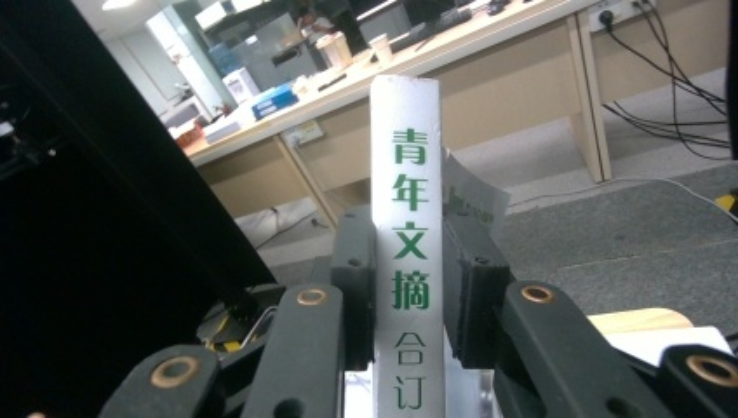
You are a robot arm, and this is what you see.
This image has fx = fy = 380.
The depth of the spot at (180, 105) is 463 cm.
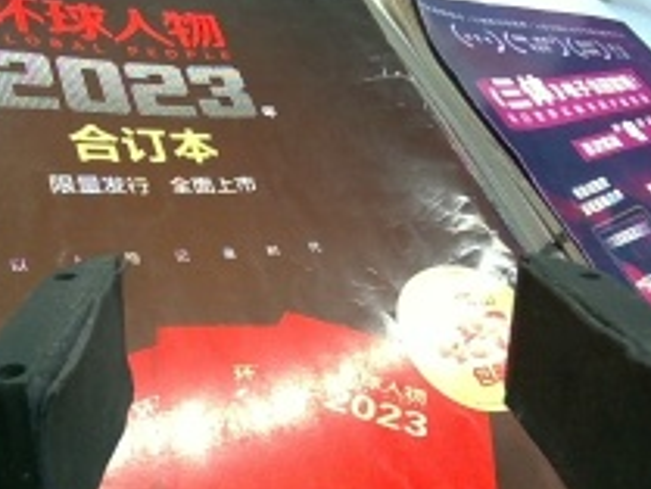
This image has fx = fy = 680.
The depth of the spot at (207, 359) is 15 cm.
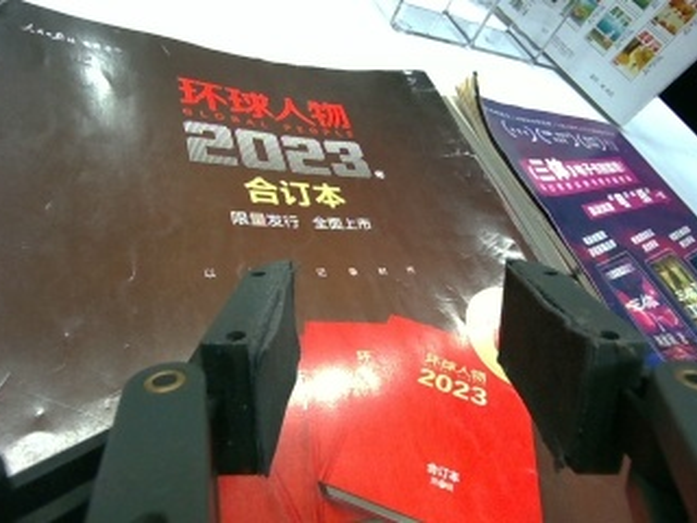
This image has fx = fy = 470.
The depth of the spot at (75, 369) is 12 cm.
